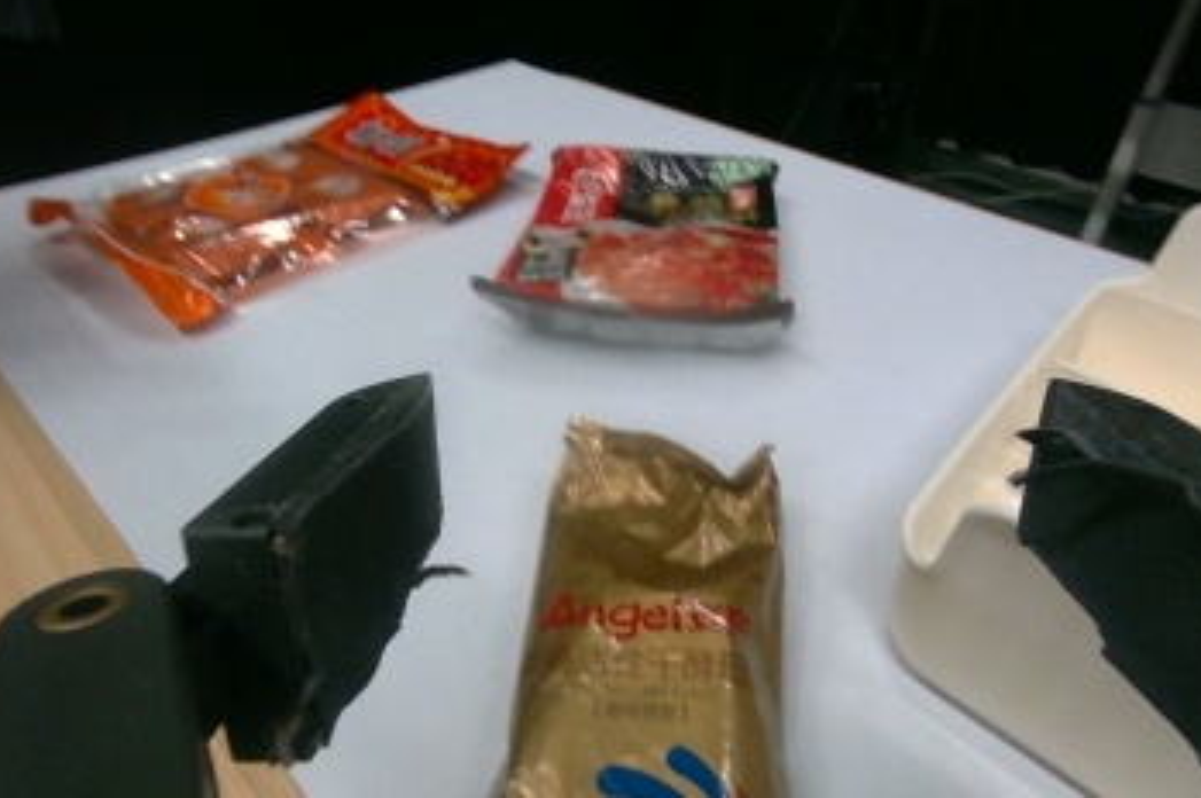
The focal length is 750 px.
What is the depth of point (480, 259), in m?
0.442
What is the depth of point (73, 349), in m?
0.363
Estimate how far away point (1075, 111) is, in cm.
200.3
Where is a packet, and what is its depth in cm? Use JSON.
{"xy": [648, 669], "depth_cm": 20.4}
